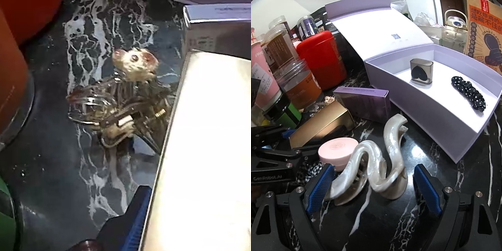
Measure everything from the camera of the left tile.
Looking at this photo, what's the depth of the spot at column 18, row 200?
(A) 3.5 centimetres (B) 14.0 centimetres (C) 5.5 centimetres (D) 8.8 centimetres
(B)
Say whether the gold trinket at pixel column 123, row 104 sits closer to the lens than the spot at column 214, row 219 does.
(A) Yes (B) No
(B)
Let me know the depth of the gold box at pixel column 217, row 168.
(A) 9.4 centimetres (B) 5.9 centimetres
(A)
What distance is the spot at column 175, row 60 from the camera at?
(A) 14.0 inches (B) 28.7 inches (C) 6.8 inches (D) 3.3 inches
(C)
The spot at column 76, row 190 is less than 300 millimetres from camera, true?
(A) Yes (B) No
(A)
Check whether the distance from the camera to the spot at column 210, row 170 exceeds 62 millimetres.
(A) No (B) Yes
(B)
